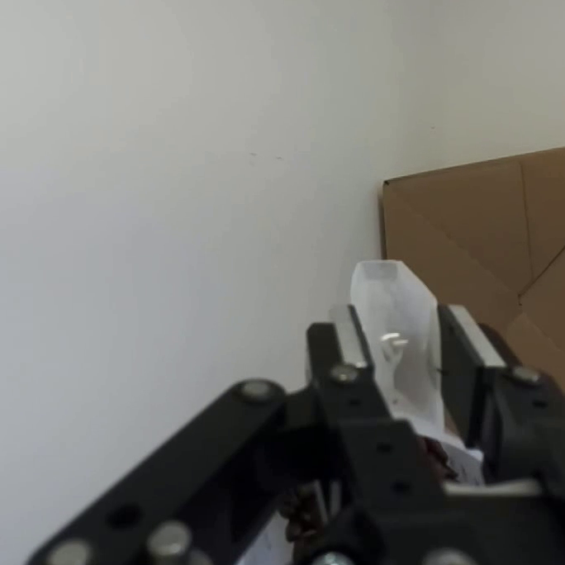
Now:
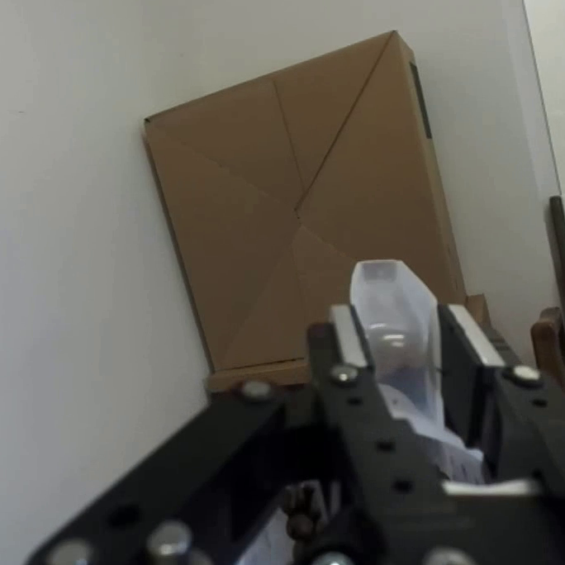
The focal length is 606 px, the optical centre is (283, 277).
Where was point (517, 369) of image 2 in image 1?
on the gripper
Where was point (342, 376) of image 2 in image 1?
on the gripper
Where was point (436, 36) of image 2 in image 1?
out of view
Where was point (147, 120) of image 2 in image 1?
[386, 182]
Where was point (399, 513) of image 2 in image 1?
on the gripper
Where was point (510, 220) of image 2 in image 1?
out of view
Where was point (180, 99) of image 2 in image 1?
[423, 169]
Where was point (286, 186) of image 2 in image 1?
[513, 269]
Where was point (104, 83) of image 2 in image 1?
[357, 144]
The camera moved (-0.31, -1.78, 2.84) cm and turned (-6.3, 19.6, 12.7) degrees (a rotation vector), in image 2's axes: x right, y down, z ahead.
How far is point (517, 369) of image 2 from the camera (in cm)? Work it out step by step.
In image 1: it moves with the camera, so can't triangulate
Depth by eye ≈ 13.2 cm
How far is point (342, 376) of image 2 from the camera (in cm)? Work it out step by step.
In image 1: it moves with the camera, so can't triangulate
Depth by eye ≈ 12.6 cm
